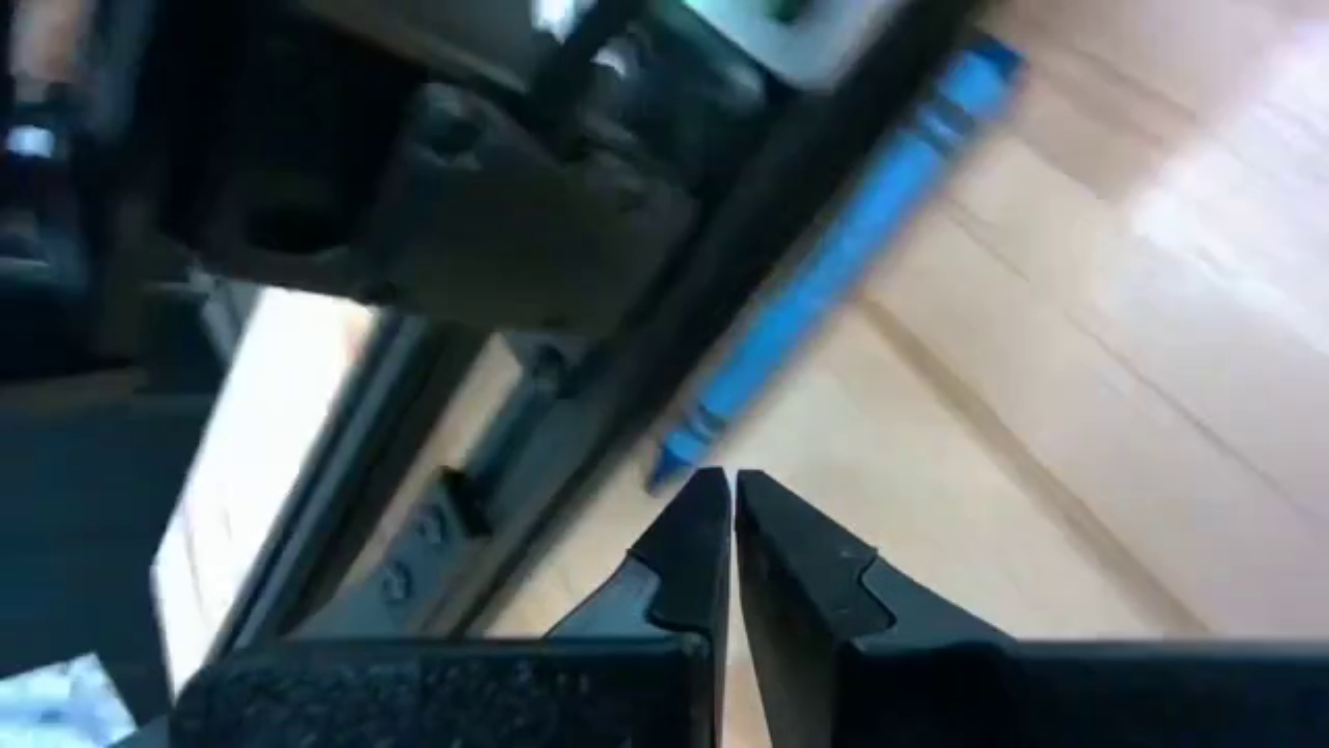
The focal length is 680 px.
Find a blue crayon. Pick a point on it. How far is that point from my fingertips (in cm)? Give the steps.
Where the fingertips would meet: at (733, 498), depth: about 11.0 cm
Blue crayon: at (833, 248), depth: about 10.4 cm
Forward = object depth - fingertip depth = 10.4 - 11.0 = -0.6 cm
Right of the fingertips: about 1.5 cm
Down from the fingertips: about -4.0 cm
Total distance = sqrt(forward^2 + right^2 + down^2) = sqrt((-0.6)^2 + 1.5^2 + (-4.0)^2) = 4.3 cm
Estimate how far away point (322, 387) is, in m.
0.239
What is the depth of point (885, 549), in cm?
10.4
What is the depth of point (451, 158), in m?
0.070
